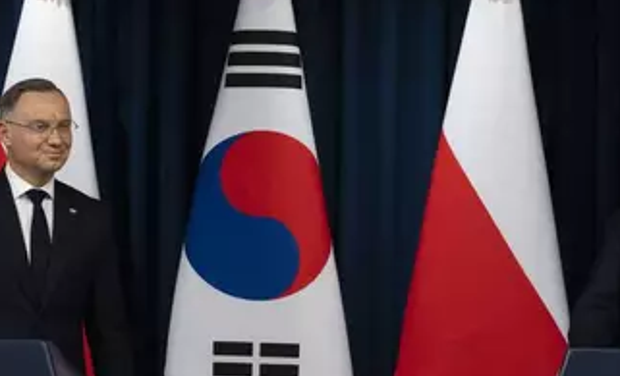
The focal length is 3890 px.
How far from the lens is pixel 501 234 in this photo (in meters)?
10.7

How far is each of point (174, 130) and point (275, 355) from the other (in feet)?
2.97

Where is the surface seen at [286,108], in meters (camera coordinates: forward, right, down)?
(10.85, -0.06, -0.22)

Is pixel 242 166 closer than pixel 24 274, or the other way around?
pixel 24 274

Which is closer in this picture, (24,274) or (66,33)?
(24,274)

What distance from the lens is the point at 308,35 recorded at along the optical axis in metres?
11.4

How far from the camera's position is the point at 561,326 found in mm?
10581

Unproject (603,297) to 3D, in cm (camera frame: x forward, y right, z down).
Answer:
(920, 70, 26)

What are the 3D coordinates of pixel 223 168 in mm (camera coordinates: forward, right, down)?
(10861, -243, -54)

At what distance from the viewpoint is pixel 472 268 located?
34.8 ft

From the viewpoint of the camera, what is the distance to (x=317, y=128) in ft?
37.1

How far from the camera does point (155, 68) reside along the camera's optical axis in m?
11.4

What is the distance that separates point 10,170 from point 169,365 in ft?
4.79

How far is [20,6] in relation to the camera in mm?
11406

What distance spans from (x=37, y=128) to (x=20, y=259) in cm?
34

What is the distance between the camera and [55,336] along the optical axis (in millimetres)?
9126

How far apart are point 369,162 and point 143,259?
71 cm

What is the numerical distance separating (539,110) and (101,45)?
1.30m

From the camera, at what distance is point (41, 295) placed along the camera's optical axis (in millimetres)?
9150

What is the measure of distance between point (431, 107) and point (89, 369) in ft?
4.68

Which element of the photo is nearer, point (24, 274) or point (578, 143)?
point (24, 274)
